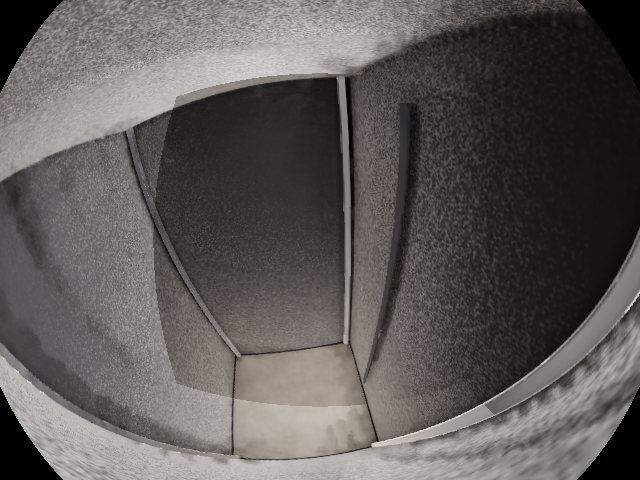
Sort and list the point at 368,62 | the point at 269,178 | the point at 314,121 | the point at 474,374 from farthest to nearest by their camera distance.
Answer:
the point at 269,178 → the point at 314,121 → the point at 368,62 → the point at 474,374

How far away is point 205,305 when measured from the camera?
1.36 meters

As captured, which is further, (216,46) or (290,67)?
(290,67)

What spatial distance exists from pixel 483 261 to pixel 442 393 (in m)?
0.40

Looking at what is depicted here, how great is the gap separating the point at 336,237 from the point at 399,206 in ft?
2.24

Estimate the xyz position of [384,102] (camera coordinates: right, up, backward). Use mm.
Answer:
(197, 421, -534)

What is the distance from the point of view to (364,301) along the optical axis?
1.18 m

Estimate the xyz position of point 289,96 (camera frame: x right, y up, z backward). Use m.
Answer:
(-0.133, 0.626, -0.773)

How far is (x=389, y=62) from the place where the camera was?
42.6cm

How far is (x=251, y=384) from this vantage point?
1524mm

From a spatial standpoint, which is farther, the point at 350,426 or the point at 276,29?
the point at 350,426

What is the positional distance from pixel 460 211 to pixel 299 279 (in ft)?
3.67

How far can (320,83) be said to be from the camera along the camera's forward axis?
2.486 ft

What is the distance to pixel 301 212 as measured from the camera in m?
1.09

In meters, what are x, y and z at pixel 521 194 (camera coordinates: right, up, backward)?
(0.280, 0.063, -0.195)

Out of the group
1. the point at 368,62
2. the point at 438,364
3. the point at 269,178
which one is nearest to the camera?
the point at 438,364

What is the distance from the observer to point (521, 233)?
20.6 cm

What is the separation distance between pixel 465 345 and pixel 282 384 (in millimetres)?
1704

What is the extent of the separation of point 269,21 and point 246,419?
2.17 m

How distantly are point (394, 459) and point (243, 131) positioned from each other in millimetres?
1170

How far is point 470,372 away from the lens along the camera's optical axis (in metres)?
0.31

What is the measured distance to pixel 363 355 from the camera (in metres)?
1.36

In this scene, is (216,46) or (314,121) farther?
(314,121)
